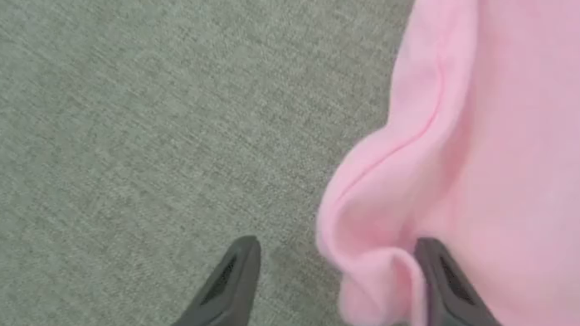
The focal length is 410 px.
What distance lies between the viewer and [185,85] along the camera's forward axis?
0.141 m

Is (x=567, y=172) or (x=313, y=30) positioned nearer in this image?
(x=567, y=172)

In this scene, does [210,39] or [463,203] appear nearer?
[463,203]

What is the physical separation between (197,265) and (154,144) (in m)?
0.041

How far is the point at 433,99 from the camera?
11.1 cm

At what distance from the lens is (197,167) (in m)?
0.134

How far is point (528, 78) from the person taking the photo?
11.8 centimetres

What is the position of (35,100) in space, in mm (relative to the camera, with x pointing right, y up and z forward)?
(-86, 20, 154)

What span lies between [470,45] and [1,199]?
0.157 m

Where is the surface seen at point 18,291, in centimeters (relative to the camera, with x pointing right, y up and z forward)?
(-8.8, -4.2, 13.7)

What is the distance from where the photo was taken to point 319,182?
124mm

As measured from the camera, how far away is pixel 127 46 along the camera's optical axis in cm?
15.0

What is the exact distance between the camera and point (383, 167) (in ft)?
0.343

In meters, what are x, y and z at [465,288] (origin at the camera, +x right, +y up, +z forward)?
(0.039, -0.027, 0.084)

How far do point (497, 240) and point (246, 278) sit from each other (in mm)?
70

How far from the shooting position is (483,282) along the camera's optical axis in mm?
107

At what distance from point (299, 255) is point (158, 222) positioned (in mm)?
46

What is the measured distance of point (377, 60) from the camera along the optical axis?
131 mm

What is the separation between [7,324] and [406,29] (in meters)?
0.155

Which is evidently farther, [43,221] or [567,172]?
[43,221]

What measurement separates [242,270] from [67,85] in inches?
3.83
